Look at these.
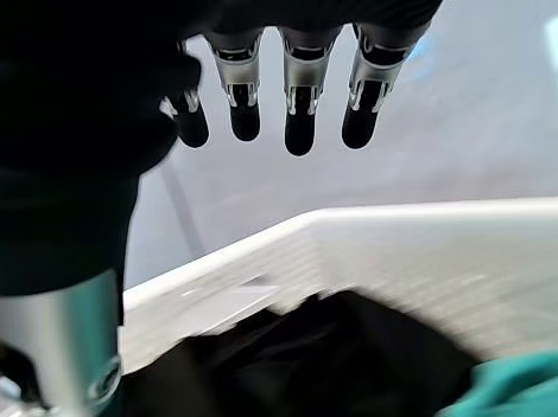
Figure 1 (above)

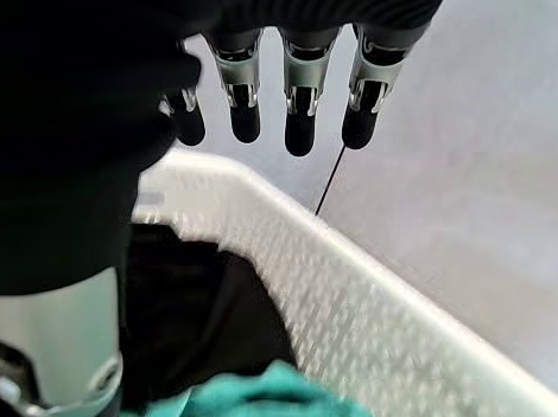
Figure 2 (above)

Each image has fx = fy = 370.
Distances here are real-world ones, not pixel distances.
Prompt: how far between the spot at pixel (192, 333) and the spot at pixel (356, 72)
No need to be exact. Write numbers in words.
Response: twenty centimetres

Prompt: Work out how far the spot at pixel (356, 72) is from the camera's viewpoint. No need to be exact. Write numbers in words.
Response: fourteen centimetres

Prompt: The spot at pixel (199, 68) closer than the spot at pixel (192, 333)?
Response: yes

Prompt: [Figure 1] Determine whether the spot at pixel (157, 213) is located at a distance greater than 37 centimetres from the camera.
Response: yes

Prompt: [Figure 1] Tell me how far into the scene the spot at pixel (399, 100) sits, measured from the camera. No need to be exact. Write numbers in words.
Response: fifty centimetres

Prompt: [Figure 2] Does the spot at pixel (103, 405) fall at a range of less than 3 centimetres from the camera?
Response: no

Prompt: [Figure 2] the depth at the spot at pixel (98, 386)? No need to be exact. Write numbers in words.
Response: eight centimetres

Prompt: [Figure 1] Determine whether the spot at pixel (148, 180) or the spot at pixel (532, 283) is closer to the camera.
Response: the spot at pixel (532, 283)

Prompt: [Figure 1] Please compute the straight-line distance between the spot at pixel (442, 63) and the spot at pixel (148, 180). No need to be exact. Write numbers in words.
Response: fifty-three centimetres

